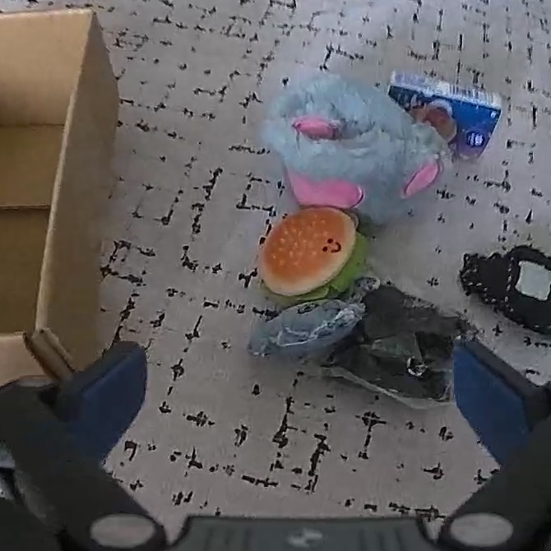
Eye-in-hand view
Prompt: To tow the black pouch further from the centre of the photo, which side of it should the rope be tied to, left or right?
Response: right

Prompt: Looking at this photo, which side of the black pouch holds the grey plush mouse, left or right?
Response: left

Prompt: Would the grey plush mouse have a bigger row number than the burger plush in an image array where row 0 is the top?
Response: no

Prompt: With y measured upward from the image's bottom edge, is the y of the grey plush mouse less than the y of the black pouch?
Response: no

